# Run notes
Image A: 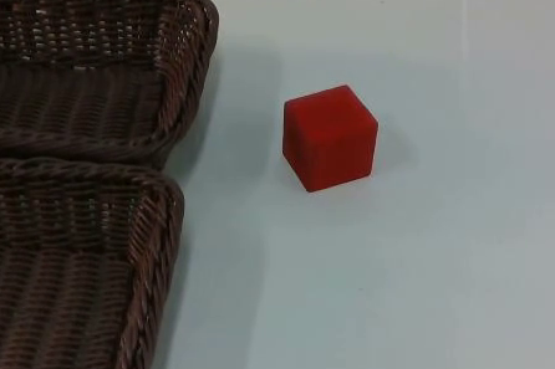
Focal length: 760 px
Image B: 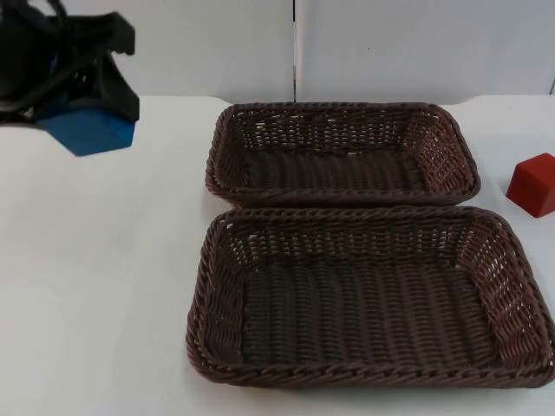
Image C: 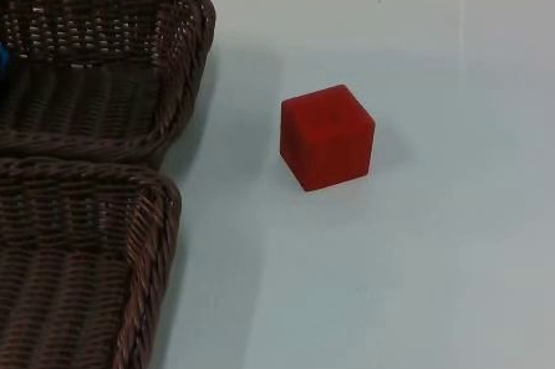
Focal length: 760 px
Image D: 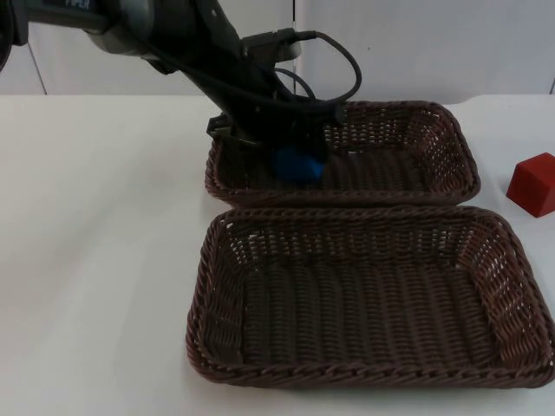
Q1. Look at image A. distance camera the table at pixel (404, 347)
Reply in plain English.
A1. The range from the camera to the table at pixel (404, 347) is 17.7 in.

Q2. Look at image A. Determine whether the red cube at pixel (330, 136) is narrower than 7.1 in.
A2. Yes.

